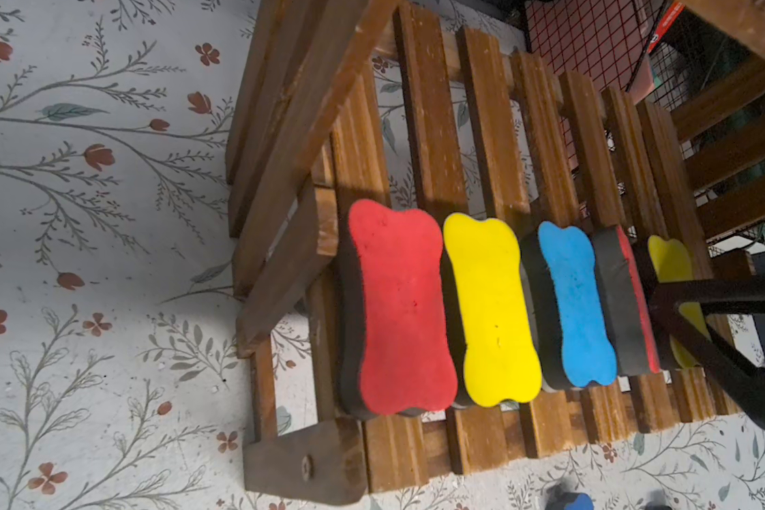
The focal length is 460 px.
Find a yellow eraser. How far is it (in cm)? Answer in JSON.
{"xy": [500, 365], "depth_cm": 17.1}
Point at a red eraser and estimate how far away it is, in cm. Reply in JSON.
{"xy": [401, 376], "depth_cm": 14.8}
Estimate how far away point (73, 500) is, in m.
0.23
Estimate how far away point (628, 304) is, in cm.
21.3
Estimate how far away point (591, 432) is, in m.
0.21
